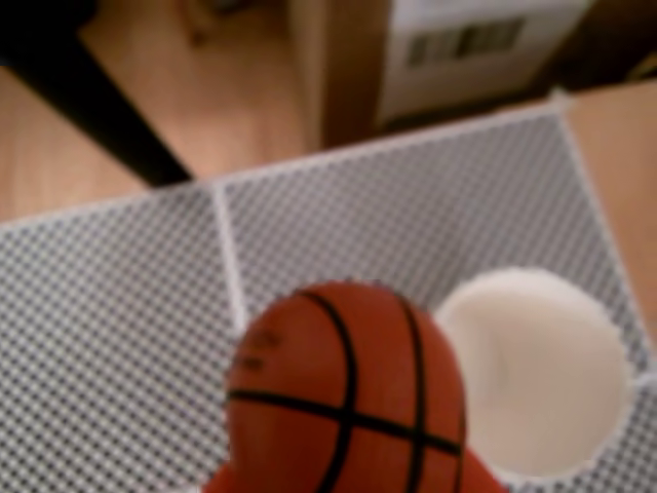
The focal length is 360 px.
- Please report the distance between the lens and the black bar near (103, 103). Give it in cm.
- 17.4 centimeters
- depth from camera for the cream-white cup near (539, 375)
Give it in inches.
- 7.5 inches
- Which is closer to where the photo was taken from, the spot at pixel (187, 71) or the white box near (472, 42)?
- The white box near (472, 42)
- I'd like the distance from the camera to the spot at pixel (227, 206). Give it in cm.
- 27.0 centimeters
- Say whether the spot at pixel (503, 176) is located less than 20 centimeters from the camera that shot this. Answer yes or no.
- No
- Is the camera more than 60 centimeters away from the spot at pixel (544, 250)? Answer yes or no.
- No
